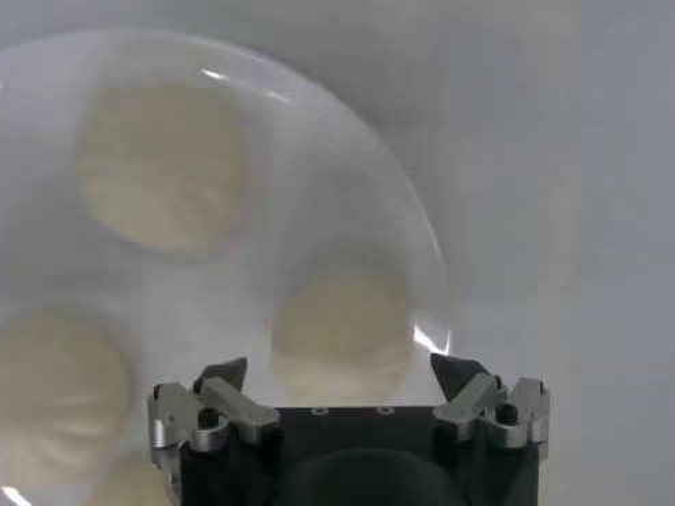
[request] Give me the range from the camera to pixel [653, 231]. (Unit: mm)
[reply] 328 mm
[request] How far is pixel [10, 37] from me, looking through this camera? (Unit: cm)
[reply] 21.6 cm
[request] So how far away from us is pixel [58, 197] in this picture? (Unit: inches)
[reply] 8.6 in
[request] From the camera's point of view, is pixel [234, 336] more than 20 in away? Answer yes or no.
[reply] no
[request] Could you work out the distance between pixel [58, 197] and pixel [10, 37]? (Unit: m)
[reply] 0.081 m
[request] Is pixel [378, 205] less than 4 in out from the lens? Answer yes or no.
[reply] no
